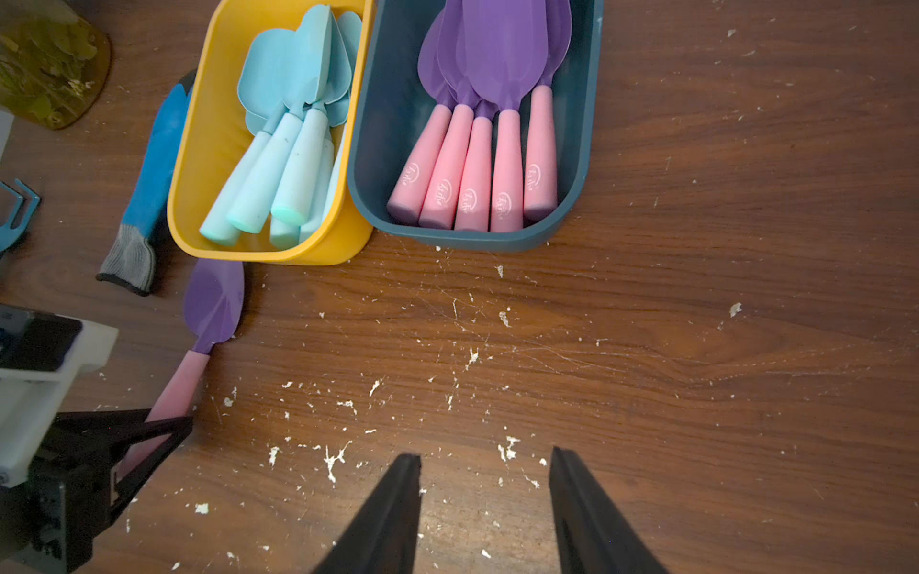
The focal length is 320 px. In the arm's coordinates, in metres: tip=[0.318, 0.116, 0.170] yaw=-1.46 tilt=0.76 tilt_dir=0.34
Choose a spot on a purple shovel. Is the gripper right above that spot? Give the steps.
Purple shovel: at (505, 27)
Where the gripper would land: (519, 419)
Offset right in the picture ≈ 0.002 m
Offset up in the picture ≈ 0.283 m
Picture right, in the arm's axes = (cos(yaw), sin(yaw)) = (cos(-1.46), sin(-1.46)) = (0.111, -0.994)
Picture up, in the arm's axes = (-sin(yaw), cos(yaw)) = (0.994, 0.111)
Move = offset right × picture right + offset up × picture up = 0.002 × (0.111, -0.994) + 0.283 × (0.994, 0.111) = (0.282, 0.029) m
Target = tip + move = (0.318, 0.116) + (0.282, 0.029) = (0.600, 0.145) m
Length of the move = √(0.282² + 0.029²) = 0.283 m
Lined up (within 0.02 m)? 0.283 ≥ 0.02, so no
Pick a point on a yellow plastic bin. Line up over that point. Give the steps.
Yellow plastic bin: at (215, 140)
Where the gripper would land: (519, 419)
Offset right in the picture ≈ -0.266 m
Offset up in the picture ≈ 0.224 m
Picture right, in the arm's axes = (cos(yaw), sin(yaw)) = (cos(-1.46), sin(-1.46)) = (0.111, -0.994)
Picture up, in the arm's axes = (-sin(yaw), cos(yaw)) = (0.994, 0.111)
Move = offset right × picture right + offset up × picture up = -0.266 × (0.111, -0.994) + 0.224 × (0.994, 0.111) = (0.193, 0.289) m
Target = tip + move = (0.318, 0.116) + (0.193, 0.289) = (0.511, 0.405) m
Length of the move = √(0.193² + 0.289²) = 0.348 m
Lined up already (within 0.02 m)? 0.348 ≥ 0.02, so no
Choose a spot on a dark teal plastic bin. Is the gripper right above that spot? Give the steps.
Dark teal plastic bin: at (397, 104)
Where the gripper would land: (519, 419)
Offset right in the picture ≈ -0.092 m
Offset up in the picture ≈ 0.238 m
Picture right, in the arm's axes = (cos(yaw), sin(yaw)) = (cos(-1.46), sin(-1.46)) = (0.111, -0.994)
Picture up, in the arm's axes = (-sin(yaw), cos(yaw)) = (0.994, 0.111)
Move = offset right × picture right + offset up × picture up = -0.092 × (0.111, -0.994) + 0.238 × (0.994, 0.111) = (0.226, 0.118) m
Target = tip + move = (0.318, 0.116) + (0.226, 0.118) = (0.544, 0.234) m
Length of the move = √(0.226² + 0.118²) = 0.255 m
Lined up (within 0.02 m)? 0.255 ≥ 0.02, so no
